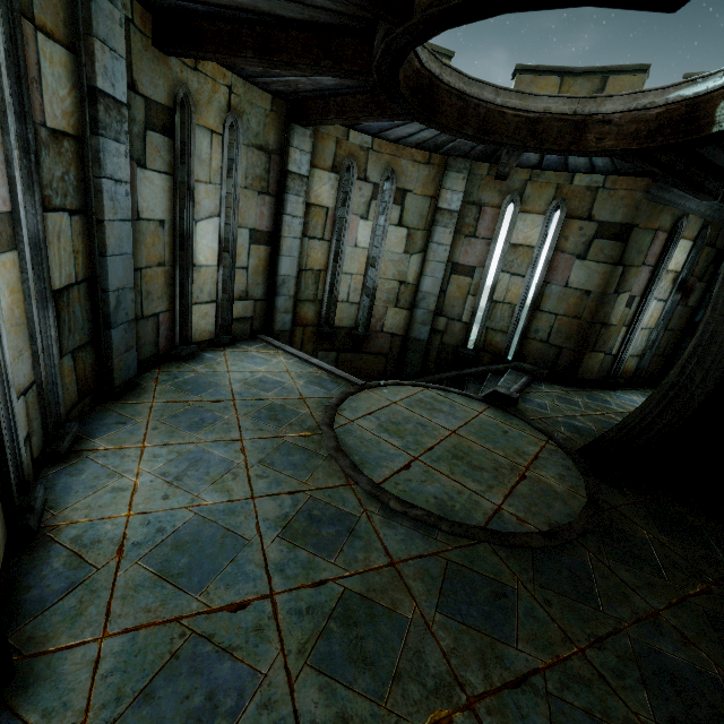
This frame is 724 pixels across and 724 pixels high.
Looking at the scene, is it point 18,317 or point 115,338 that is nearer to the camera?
point 18,317

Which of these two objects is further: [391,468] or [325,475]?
[391,468]

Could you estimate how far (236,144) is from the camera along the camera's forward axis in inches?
221

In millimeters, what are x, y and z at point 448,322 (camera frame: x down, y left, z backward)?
(-944, -2094, -8758)

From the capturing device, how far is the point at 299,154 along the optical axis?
6.43 metres

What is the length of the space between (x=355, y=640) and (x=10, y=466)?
8.05ft

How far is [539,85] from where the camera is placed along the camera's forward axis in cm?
701

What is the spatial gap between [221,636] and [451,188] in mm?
8225

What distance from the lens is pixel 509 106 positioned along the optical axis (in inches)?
193

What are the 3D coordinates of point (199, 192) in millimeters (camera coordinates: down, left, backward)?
(-2473, 2374, -5293)

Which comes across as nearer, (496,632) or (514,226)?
(496,632)

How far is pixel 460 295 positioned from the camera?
8516 mm

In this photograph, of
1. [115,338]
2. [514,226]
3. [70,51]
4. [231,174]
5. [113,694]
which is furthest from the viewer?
[514,226]

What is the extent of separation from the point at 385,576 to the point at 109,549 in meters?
1.97

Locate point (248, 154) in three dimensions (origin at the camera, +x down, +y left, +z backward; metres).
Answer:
(-3.36, 1.84, -5.85)

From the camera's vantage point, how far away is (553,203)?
735 cm

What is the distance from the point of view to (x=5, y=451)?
2234 mm

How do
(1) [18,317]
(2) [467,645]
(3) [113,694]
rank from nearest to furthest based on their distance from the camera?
(3) [113,694]
(2) [467,645]
(1) [18,317]

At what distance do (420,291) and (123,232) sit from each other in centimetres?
605

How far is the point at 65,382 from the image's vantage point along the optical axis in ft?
11.3

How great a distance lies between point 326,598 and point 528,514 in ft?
7.48

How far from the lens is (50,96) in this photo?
2873 mm

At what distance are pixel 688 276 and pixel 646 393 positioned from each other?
2.70 meters
